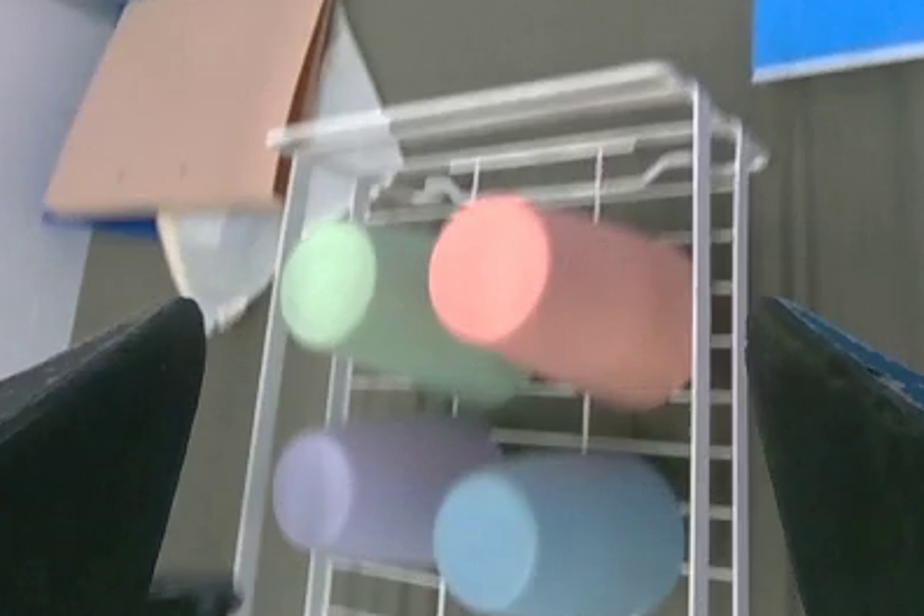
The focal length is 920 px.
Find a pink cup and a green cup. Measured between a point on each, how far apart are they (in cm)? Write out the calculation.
Pink cup: at (577, 299), depth ≈ 36.3 cm
Green cup: at (353, 283), depth ≈ 40.5 cm
Gap across the image ≈ 9.5 cm
Depth gap = 40.5 − 36.3 = 4.2 cm
Total distance = √(gap across the image² + depth gap²) = √(9.5² + 4.2²) = 10.4 cm
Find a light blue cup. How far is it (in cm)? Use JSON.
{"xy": [551, 540], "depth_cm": 35.1}
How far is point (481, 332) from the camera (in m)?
0.359
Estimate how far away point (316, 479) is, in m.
0.415
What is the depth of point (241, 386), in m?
0.687
